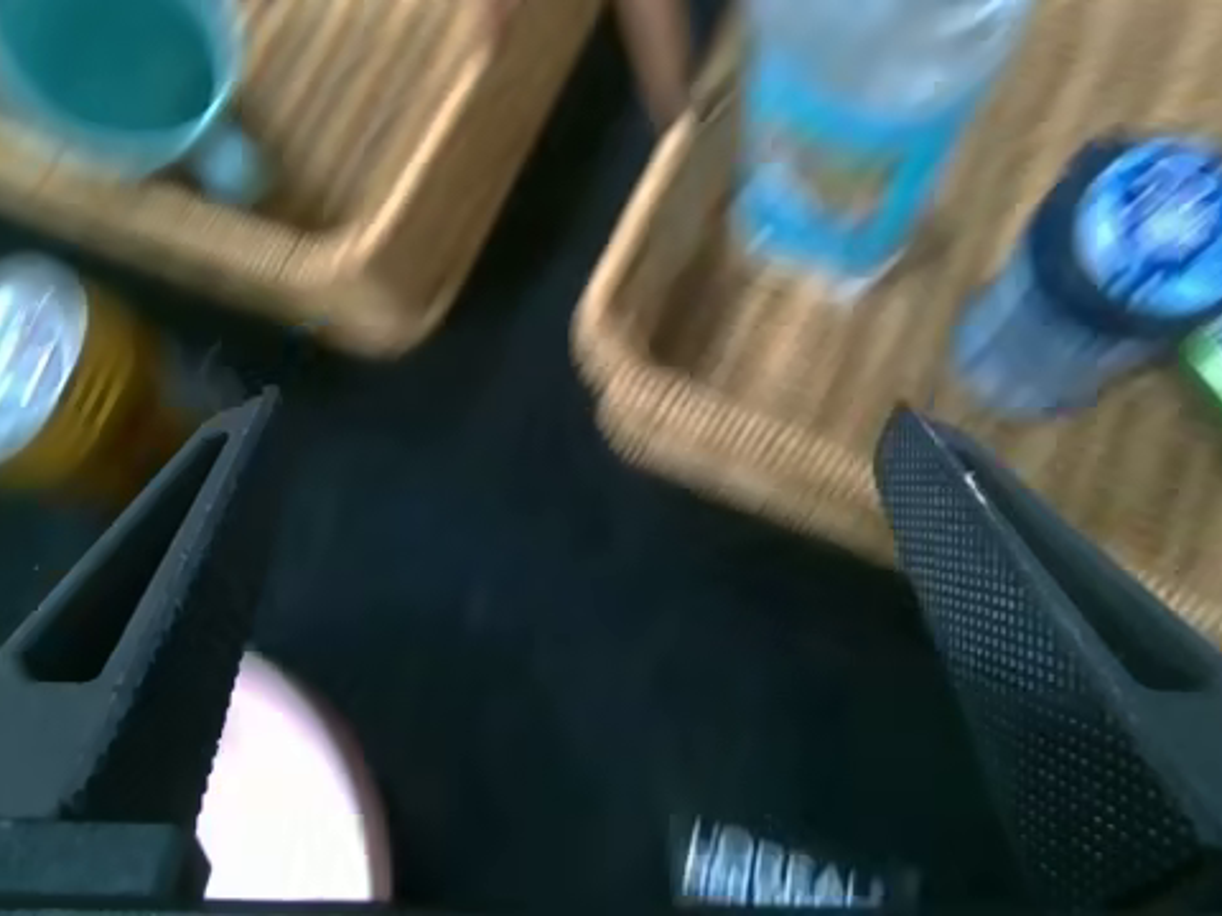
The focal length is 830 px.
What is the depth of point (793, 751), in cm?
26.8
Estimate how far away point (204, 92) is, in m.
0.30
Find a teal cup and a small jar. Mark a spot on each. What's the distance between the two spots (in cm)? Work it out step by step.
Teal cup: at (110, 72), depth ≈ 27.9 cm
Small jar: at (1146, 245), depth ≈ 19.5 cm
Offset across the image ≈ 30.0 cm
Depth offset = 27.9 − 19.5 = 8.4 cm
Straight-line distance = √(offset across the image² + depth offset²) = √(30.0² + 8.4²) = 31.2 cm
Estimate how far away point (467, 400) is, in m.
0.32
